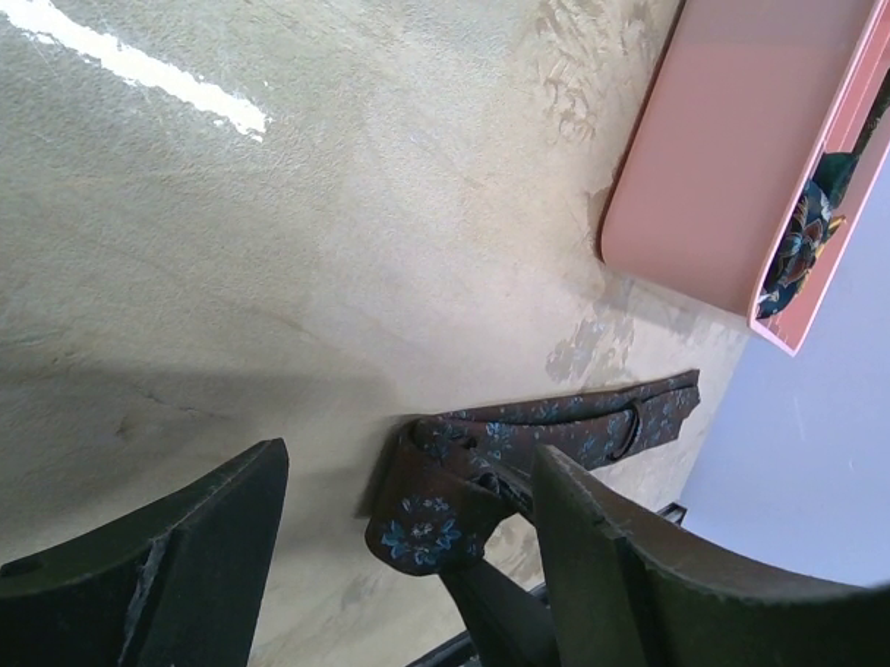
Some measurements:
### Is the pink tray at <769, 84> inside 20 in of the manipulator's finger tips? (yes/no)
Yes.

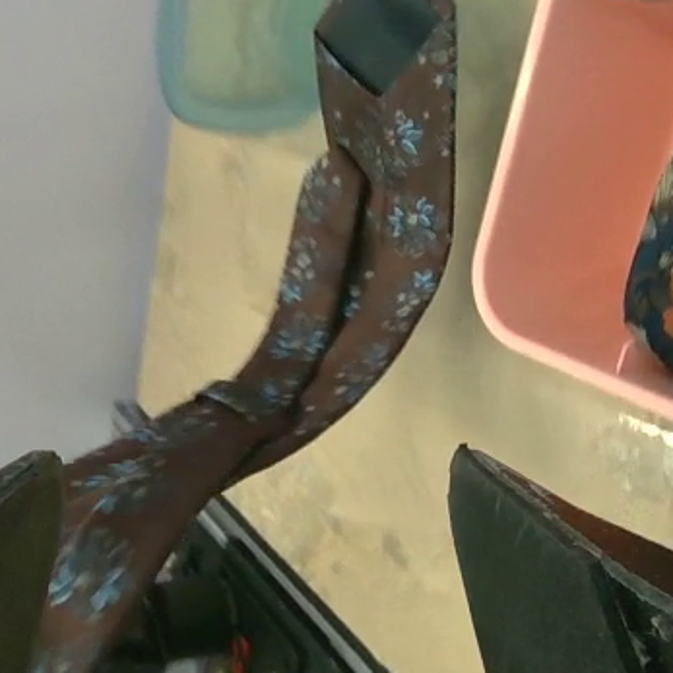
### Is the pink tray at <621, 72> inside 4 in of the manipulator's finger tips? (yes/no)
No.

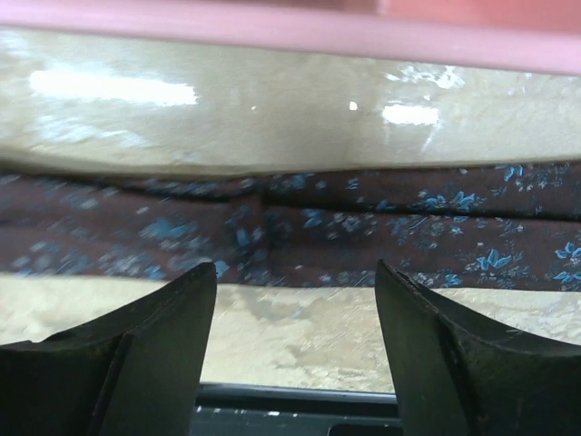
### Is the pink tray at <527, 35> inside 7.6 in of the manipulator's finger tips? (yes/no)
Yes.

